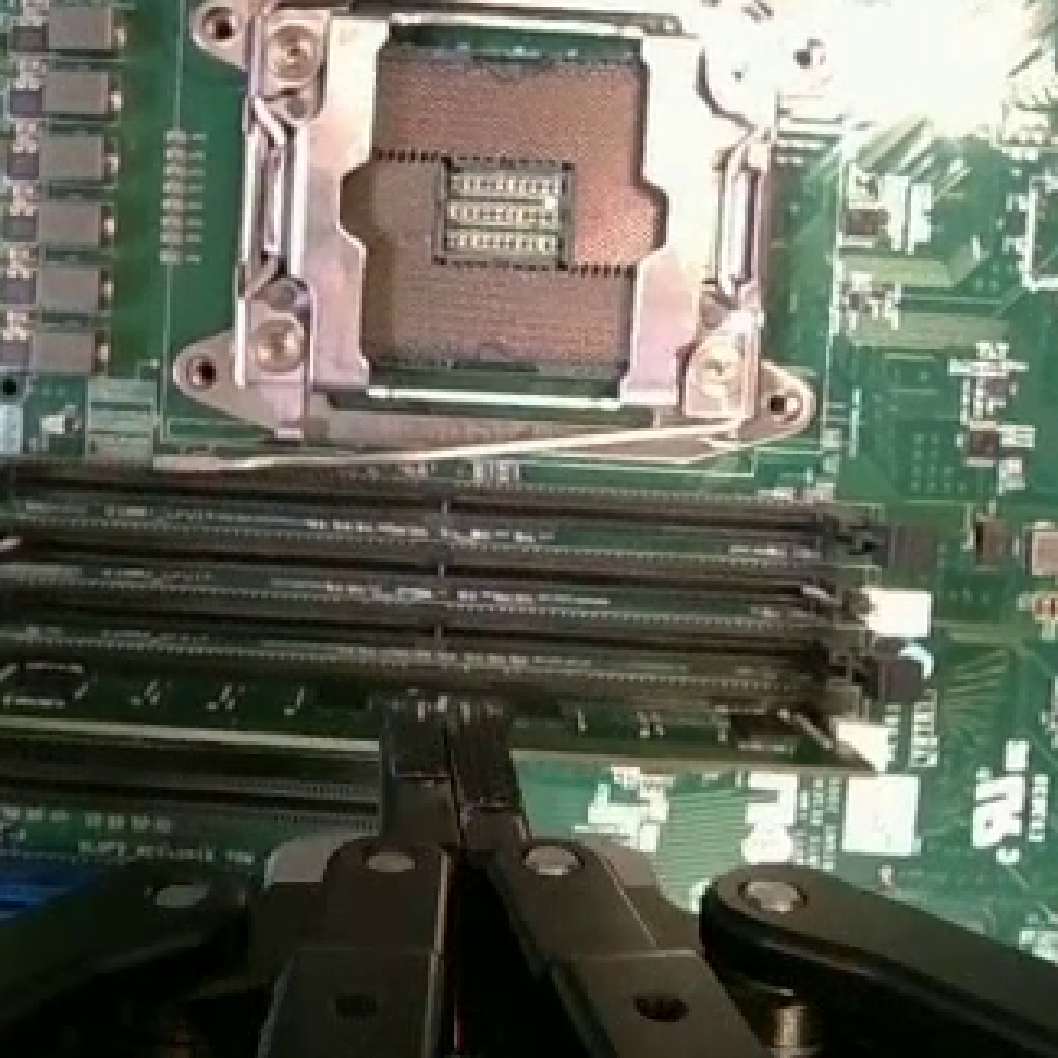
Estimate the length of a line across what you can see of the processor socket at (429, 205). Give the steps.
True size ≈ 8.1 cm
Edges: (246, 205), (762, 205)
Size in the image = 762 − 246 = 516 px
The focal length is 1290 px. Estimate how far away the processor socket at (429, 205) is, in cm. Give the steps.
Distance from the camera = focal length × true size / size in the image = 1290 × 8.1 / 516 = 20.2 cm
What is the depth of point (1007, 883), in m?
0.209
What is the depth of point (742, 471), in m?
0.206
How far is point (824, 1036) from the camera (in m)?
0.096
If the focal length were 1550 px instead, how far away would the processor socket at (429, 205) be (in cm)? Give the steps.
Distance from the camera = focal length × true size / size in the image = 1550 × 8.1 / 516 = 24.3 cm
